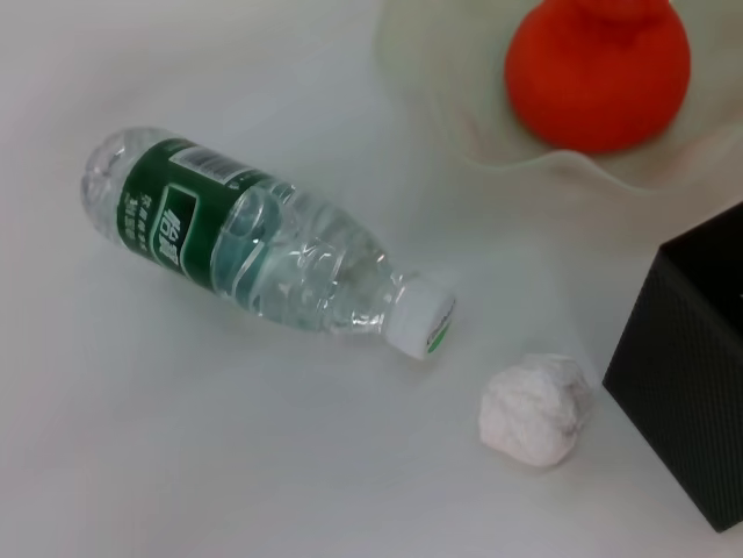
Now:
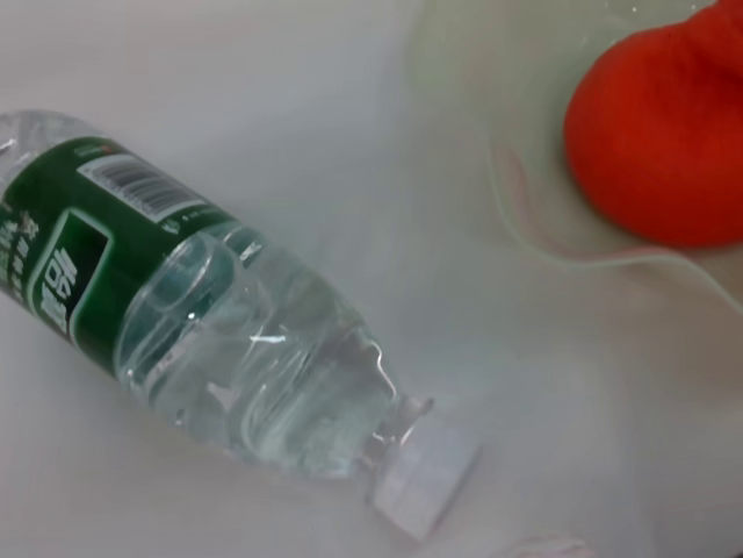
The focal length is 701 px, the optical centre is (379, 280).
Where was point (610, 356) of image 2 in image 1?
[552, 238]
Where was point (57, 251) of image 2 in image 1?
[165, 212]
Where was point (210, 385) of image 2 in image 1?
[274, 281]
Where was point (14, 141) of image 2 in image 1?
[123, 149]
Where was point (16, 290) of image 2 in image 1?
[142, 243]
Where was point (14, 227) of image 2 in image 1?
[135, 202]
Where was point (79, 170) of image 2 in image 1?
[170, 159]
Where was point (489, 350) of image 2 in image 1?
[466, 247]
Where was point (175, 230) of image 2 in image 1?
[237, 187]
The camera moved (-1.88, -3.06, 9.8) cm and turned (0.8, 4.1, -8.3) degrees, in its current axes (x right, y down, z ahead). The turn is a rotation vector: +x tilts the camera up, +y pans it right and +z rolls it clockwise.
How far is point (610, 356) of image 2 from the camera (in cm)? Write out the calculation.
Same point in image 1: (552, 238)
Lens distortion: small
Without the rotation = (552, 238) rotated by (-0.8, -4.1, 8.3) degrees = (503, 270)
Parallax in x = 503 − 610 = -107 px
Pixels from centre = 503 − 379 = 124 px
Depth = (focal length × move right − pixels from centre × move ahead) / parallax = (701 × (-1.88) − 124 × 9.8) / (-107) = (-1317.88 − 1215.2) / (-107) = -2533.08 / (-107) = 23.7 cm
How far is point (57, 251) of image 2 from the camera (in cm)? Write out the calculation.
Same point in image 1: (165, 212)
Lens distortion: small
Without the rotation = (165, 212) rotated by (-0.8, -4.1, 8.3) degrees = (121, 186)
Parallax in y = 186 − 251 = -65 px
Pixels from centre = 186 − 280 = -94 px
Depth = (focal length × move down − pixels from centre × move ahead) / parallax = (701 × (-3.06) − (-94) × 9.8) / (-65) = (-2145.06 − (-921.2)) / (-65) = -1223.86 / (-65) = 18.8 cm
